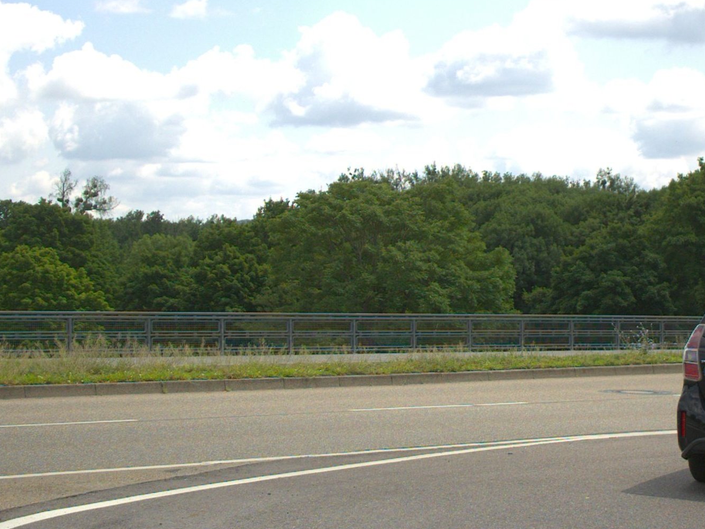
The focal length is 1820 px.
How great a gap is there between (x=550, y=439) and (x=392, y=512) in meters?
5.51

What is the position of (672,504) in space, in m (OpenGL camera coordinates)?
(2.13, -1.59, -12.08)

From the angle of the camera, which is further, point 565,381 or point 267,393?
point 565,381

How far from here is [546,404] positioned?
21.6 metres

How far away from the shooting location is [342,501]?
38.0 feet

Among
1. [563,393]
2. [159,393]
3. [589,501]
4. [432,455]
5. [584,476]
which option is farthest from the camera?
[563,393]

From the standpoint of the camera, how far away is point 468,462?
14.3 m

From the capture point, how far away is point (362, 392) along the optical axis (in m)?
23.1

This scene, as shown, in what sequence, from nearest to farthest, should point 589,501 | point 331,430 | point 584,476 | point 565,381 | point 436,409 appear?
point 589,501 → point 584,476 → point 331,430 → point 436,409 → point 565,381

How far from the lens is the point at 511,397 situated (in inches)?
896

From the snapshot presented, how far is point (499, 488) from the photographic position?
1263 cm

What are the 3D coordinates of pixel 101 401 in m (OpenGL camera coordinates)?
(-2.86, -1.55, -20.79)

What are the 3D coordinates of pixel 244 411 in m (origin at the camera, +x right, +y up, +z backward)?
(-1.15, -1.55, -19.39)

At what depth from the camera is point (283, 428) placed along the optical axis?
678 inches

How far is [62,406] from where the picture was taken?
64.0 feet

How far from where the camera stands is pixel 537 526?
10.9 m

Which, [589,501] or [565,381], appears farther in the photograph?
[565,381]

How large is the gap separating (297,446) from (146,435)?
150 cm

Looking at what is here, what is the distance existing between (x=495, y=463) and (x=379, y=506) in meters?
2.96

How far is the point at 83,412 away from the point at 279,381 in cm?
508

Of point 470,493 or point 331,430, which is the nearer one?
point 470,493

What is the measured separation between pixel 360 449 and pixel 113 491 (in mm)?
3851

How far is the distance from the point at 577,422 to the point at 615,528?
7752mm
